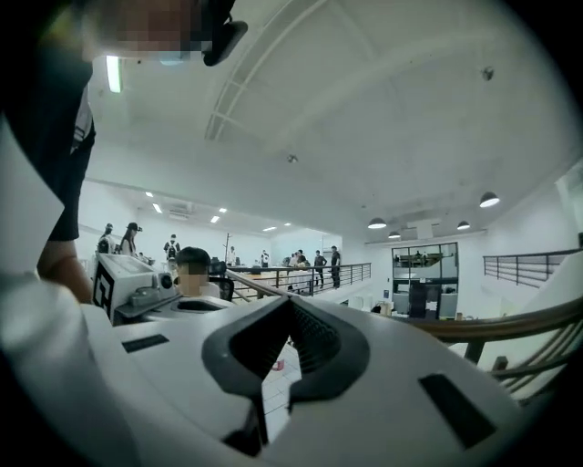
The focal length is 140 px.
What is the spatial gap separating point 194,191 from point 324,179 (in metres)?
3.224

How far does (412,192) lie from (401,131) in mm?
2705

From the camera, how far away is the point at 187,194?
76.87 inches

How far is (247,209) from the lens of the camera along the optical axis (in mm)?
2699

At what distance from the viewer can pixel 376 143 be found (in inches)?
93.17

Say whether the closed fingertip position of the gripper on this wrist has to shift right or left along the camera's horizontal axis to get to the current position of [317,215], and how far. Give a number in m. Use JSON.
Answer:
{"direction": "right", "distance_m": 0.733}

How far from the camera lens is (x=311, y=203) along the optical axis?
3.864 m

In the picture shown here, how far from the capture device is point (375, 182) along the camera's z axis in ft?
11.808

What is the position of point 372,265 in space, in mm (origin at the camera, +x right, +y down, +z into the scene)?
(4148, 1886, 6490)

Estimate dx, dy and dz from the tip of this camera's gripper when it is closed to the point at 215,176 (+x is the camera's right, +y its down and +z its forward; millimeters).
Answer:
(-1461, -1064, 2175)

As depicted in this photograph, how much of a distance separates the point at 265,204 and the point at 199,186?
54.75 inches

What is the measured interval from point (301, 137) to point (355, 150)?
1248mm

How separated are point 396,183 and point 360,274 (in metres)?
4.261

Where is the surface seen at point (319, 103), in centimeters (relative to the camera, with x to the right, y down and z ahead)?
(41.3, -200.9, 169.1)

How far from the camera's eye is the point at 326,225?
14.147 ft

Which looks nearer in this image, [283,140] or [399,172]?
[283,140]

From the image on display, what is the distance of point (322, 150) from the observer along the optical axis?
9.056ft

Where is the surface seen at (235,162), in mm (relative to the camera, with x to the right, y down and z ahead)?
(-1188, -1384, 2527)

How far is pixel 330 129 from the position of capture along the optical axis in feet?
7.230

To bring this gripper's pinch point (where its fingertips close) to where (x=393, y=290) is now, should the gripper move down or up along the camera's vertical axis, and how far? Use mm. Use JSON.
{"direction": "down", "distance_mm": 3093}

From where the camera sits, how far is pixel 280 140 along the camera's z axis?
97.74 inches

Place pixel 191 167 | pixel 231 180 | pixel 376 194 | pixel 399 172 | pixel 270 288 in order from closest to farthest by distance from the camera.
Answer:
1. pixel 270 288
2. pixel 191 167
3. pixel 231 180
4. pixel 399 172
5. pixel 376 194

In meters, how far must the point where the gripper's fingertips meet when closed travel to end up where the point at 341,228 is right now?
5.097

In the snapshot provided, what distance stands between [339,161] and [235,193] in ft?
8.187

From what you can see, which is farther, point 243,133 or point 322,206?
point 322,206

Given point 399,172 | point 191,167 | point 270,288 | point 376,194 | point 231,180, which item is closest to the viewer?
point 270,288

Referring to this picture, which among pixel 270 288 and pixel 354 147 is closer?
pixel 270 288
